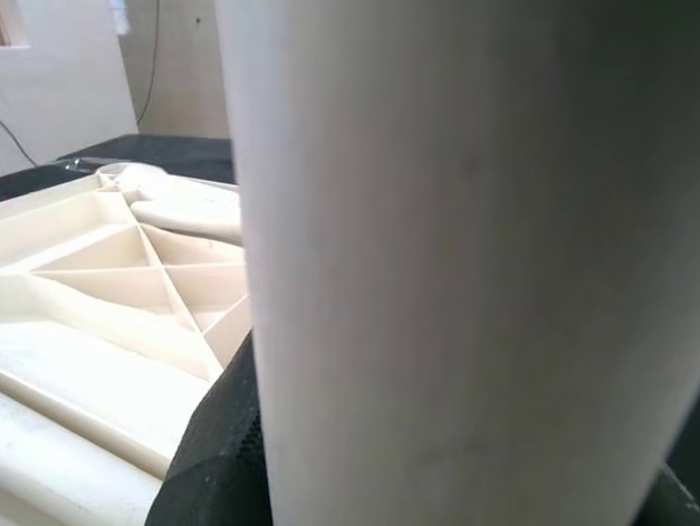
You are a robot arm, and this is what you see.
In terms of distance to the camera, between point [237, 359] and the leg at [441, 265] the larger belongs to point [237, 359].
The distance from the camera to point [255, 443] is 64 mm.
The estimated distance from point [333, 270] to the leg at [441, 265] is 12 mm.
Point [284, 173] lies at roughly 51 mm from the camera.
Judging by eye, point [601, 231] is 45 mm from the camera.
